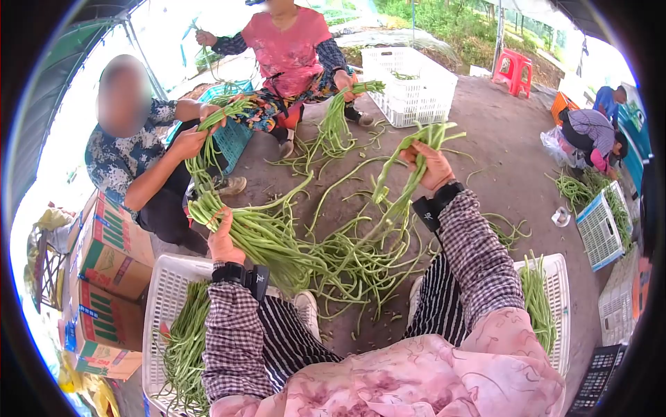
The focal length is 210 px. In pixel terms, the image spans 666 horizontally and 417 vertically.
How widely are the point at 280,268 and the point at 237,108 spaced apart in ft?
1.616

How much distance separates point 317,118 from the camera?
1254 mm

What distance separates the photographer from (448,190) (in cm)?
35.0

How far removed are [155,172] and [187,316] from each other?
498mm

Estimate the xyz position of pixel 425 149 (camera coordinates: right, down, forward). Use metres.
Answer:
(0.180, -0.117, 0.375)

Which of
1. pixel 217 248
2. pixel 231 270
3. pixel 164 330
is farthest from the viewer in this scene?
pixel 164 330

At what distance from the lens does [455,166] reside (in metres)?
0.919

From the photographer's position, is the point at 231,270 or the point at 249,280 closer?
the point at 249,280

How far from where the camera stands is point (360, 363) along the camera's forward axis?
293 mm

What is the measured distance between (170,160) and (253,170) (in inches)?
24.10

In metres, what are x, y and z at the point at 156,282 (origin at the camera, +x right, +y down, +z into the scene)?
(-0.616, 0.253, 0.522)

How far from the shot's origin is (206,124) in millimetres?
551

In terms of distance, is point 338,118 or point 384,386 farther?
point 338,118

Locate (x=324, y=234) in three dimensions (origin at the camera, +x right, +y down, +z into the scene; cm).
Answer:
(-3.3, 9.6, 84.3)

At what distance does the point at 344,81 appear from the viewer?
0.660 meters

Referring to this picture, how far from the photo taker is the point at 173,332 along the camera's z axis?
509mm

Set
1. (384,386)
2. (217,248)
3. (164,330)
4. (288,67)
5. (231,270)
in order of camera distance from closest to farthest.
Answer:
(384,386) < (217,248) < (231,270) < (164,330) < (288,67)

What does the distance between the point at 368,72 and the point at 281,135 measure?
0.745 m

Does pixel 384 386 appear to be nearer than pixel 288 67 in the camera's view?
Yes

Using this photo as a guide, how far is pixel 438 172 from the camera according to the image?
371 mm

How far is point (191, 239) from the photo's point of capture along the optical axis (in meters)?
0.753

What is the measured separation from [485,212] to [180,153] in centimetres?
115.7

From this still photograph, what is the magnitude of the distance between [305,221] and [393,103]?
2.534ft
